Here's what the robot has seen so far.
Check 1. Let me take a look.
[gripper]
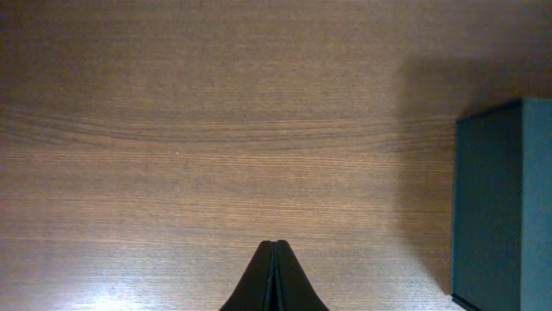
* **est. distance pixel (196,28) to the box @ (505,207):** 0.338 m.
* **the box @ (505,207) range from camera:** 0.218 m.
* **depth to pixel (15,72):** 0.308 m.
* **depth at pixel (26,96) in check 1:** 0.305 m.
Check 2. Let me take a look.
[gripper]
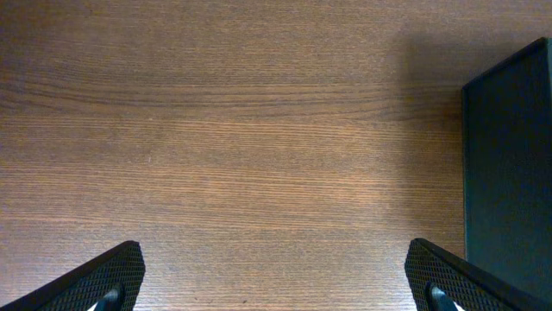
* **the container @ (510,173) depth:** 0.202 m.
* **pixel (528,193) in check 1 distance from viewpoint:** 0.206 m.
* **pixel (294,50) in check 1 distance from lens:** 0.305 m.
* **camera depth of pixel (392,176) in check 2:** 0.253 m.
